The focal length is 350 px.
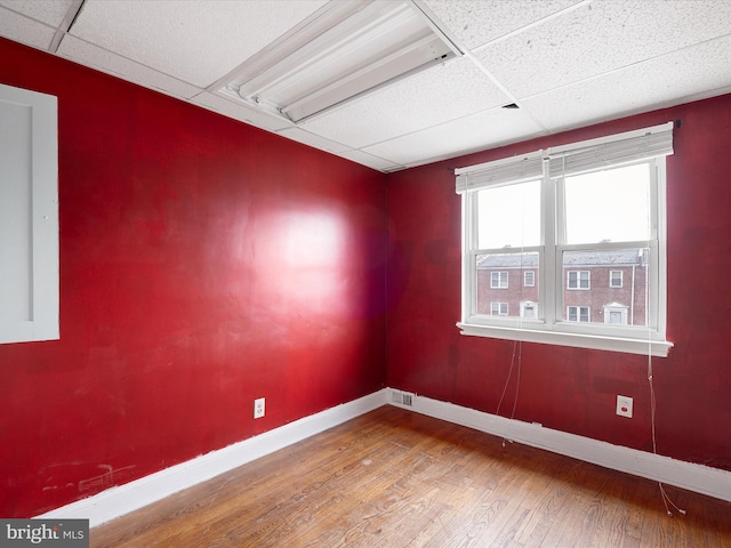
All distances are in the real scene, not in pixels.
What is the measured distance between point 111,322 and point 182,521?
1.15m

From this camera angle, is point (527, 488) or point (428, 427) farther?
point (428, 427)

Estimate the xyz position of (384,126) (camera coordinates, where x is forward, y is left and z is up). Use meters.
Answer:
(2.57, -0.14, 1.08)

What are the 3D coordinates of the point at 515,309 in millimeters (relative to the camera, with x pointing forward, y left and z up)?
(2975, -1269, -304)

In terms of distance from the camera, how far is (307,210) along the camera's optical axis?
2996 mm

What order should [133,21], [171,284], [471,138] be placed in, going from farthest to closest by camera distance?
[471,138] → [171,284] → [133,21]

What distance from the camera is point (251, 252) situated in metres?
2.59

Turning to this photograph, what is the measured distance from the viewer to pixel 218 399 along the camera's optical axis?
240cm

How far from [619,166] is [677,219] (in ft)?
1.66

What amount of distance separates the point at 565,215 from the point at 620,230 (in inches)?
15.2

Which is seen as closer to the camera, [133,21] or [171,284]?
[133,21]

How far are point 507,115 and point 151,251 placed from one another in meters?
2.47

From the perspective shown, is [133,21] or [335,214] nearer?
[133,21]

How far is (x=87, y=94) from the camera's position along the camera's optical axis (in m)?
1.88

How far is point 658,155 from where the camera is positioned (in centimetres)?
229

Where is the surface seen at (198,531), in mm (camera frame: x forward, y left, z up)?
(1835, 872, -1343)

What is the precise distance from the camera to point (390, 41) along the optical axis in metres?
1.72

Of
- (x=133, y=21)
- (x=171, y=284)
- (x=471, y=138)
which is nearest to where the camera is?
(x=133, y=21)

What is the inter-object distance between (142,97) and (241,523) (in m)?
2.48

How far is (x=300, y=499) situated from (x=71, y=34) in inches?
106

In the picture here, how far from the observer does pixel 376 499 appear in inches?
83.4

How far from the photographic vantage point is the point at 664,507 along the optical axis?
2.03m

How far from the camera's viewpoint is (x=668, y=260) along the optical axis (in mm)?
2311
